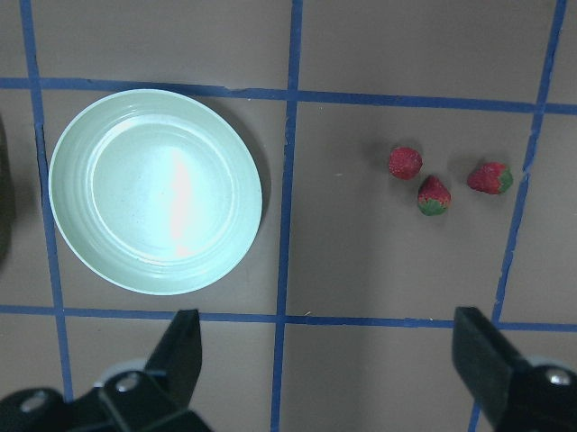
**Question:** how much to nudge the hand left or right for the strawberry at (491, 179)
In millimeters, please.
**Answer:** That's 166 mm right.

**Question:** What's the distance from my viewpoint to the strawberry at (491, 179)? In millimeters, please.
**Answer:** The depth is 394 mm.

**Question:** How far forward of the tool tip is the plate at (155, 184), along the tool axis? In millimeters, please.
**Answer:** Estimated 251 mm.

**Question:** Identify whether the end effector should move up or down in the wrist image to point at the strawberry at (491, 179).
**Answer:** Move the hand up.

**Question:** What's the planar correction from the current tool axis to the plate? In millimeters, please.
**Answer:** You'd go 152 mm left and 16 mm up.

